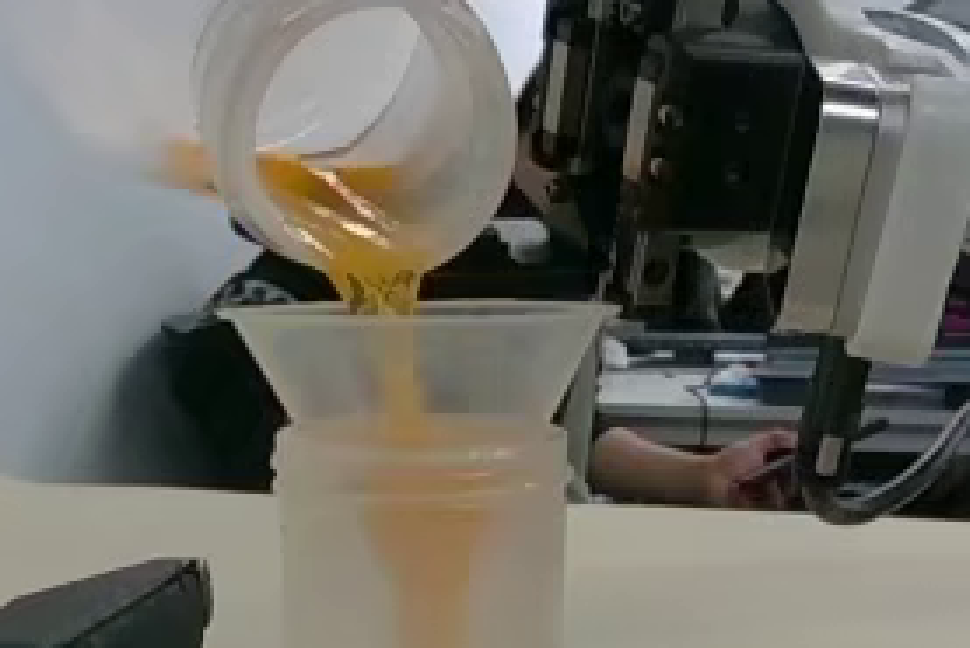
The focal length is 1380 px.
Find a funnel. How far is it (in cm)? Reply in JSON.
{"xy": [499, 359], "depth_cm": 19.6}
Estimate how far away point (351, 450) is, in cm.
19.5
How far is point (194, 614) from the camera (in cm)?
9.8
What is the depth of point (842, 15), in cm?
25.6
